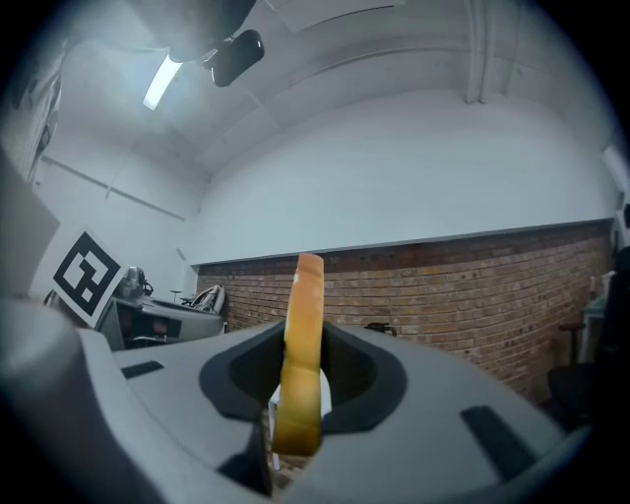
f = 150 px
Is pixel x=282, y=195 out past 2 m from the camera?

no

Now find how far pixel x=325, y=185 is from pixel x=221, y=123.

1.727 m

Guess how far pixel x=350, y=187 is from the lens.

0.988 m

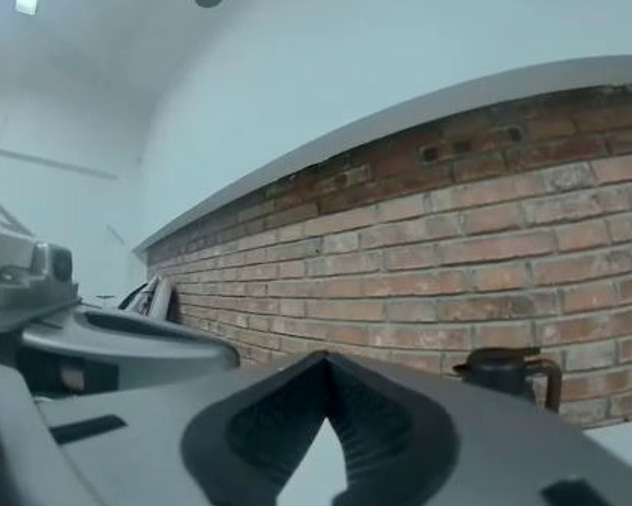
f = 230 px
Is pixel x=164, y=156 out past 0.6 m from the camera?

yes

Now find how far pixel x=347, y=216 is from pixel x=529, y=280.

0.435 m

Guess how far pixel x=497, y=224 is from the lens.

0.364 m

